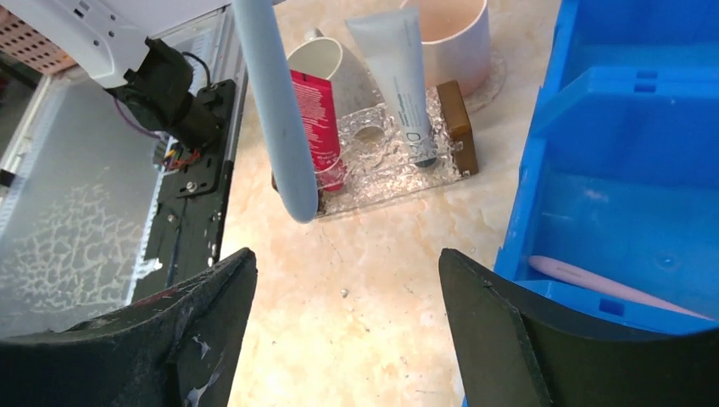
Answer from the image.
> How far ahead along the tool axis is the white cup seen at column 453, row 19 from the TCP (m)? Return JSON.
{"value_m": 0.311}
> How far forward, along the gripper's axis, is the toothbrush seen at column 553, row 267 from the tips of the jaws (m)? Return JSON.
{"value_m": 0.073}
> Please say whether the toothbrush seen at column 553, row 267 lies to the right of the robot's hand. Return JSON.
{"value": true}
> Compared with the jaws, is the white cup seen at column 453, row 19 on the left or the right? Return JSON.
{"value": "right"}
